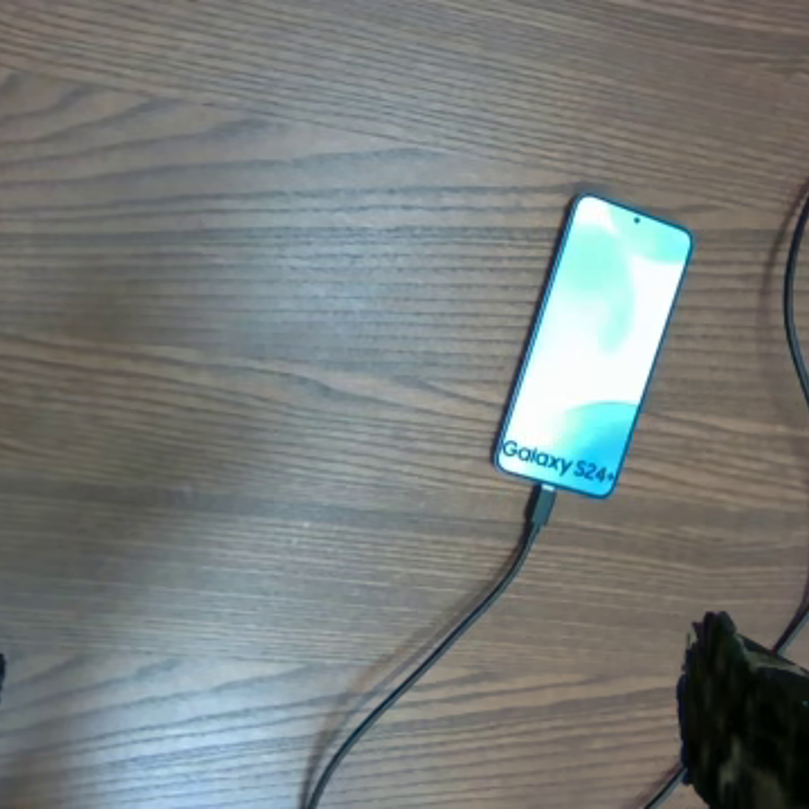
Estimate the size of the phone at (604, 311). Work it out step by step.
True size ≈ 15.6 cm
Endpoints: (548, 483), (637, 212)
Size in the image = √((637 − 548)² + (483 − 212)²) = 285 px
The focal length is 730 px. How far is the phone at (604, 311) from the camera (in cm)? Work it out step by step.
Distance from the camera = focal length × true size ÷ size in the image = 730 × 15.6 ÷ 285 = 40.0 cm
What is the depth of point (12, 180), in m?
0.346
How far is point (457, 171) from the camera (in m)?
0.385
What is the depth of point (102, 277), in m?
0.359
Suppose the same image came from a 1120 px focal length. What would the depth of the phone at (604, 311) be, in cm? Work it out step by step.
Distance from the camera = focal length × true size ÷ size in the image = 1120 × 15.6 ÷ 285 = 61.3 cm
